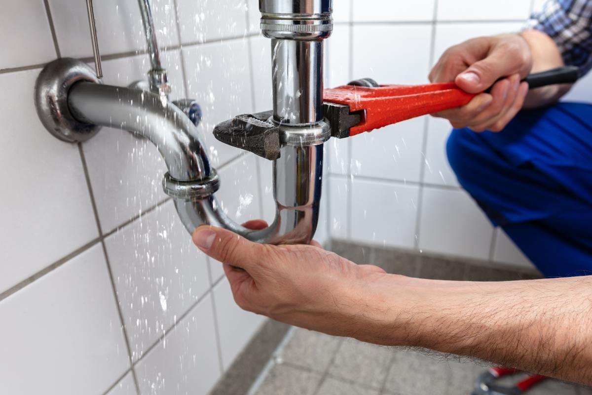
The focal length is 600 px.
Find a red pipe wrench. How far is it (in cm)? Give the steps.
Pixel: (406, 100)
Edge pixels: (325, 112), (577, 75)
Apparent size = √((577 - 325)² + (112 - 75)²) = 255 px
Real size ≈ 20.5 cm
Depth = focal length · real size / apparent size = 600 · 20.5 / 255 = 48.2 cm
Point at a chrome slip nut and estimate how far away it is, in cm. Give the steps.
Pixel: (191, 187)
Edge pixels: (163, 188), (219, 185)
Apparent size = √((219 - 163)² + (188 - 185)²) = 56 px
Real size ≈ 4.2 cm
Depth = focal length · real size / apparent size = 600 · 4.2 / 56 = 45.0 cm
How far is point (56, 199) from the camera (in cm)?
44.3
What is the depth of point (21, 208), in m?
0.421
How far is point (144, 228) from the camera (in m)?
0.537
